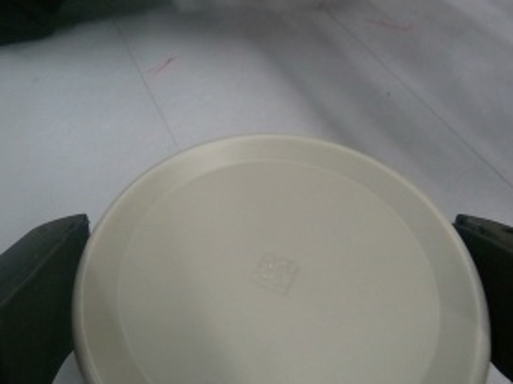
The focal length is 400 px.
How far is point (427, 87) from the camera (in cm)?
15.6
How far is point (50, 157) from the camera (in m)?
0.141
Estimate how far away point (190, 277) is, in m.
0.076
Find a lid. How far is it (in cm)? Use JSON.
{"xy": [275, 285], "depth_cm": 7.6}
